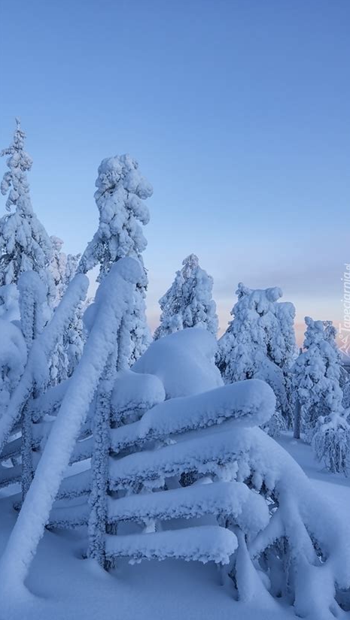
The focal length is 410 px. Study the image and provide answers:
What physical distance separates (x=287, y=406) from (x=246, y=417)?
2573 centimetres

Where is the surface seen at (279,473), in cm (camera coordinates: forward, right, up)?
(282, 71, -112)

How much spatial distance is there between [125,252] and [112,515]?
1365cm

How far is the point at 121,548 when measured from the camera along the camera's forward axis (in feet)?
9.26

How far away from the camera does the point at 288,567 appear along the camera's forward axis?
2.65m

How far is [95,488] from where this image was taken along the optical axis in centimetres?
303

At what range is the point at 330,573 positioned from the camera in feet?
8.15

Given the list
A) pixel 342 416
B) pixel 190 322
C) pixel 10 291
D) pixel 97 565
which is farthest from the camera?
pixel 190 322

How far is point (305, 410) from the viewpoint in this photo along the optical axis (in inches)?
1023

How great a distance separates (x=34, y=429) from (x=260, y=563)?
2.36m

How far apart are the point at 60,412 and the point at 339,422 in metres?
19.2

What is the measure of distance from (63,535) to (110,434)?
131cm

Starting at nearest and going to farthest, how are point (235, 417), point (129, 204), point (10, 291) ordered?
point (235, 417), point (10, 291), point (129, 204)

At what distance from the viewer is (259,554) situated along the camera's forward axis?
268 cm

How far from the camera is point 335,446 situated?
19.2m

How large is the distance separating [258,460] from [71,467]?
9.95 feet

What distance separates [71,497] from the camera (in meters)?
3.40

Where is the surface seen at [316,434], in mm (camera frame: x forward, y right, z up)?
(19598, 6704, -5883)

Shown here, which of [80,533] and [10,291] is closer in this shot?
[80,533]

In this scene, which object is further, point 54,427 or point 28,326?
point 28,326

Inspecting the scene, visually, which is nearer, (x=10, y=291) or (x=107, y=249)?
(x=10, y=291)

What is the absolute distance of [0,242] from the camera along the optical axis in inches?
713

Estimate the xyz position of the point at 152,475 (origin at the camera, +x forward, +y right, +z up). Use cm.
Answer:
(275, -15, -110)
